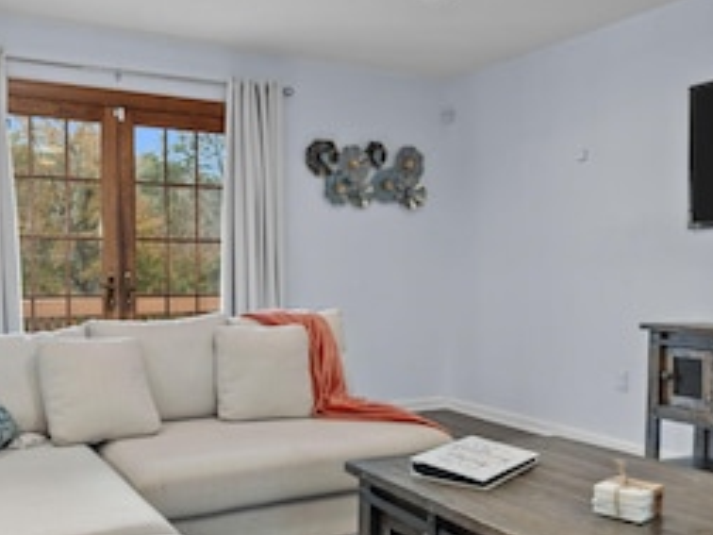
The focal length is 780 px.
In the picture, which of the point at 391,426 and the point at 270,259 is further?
the point at 270,259

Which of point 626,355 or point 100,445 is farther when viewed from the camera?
point 626,355

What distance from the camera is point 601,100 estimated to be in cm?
485

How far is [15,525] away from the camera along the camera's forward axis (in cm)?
195

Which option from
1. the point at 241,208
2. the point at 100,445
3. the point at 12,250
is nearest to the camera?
the point at 100,445

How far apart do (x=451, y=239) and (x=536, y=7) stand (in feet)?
6.56

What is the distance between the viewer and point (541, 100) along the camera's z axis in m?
5.25

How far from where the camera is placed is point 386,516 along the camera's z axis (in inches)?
84.0

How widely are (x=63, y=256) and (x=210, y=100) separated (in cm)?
137

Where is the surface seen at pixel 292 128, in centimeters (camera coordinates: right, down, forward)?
(-45, -93, 532)

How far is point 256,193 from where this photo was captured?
5049 millimetres

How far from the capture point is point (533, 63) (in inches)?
209

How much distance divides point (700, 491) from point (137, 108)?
3878 mm

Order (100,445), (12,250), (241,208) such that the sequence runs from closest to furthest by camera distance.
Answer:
(100,445)
(12,250)
(241,208)

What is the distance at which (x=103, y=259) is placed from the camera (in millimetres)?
4708

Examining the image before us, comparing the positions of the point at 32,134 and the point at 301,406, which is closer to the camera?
the point at 301,406

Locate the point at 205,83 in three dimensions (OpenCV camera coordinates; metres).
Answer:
(-0.98, -1.16, 4.96)

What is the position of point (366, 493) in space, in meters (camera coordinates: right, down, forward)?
(0.02, 0.64, 2.19)

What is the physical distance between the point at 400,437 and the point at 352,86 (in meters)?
3.14

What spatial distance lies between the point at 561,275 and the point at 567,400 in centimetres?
79

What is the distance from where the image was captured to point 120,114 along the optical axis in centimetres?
473

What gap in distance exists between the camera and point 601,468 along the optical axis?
2202 millimetres

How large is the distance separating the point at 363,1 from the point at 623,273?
2.16m
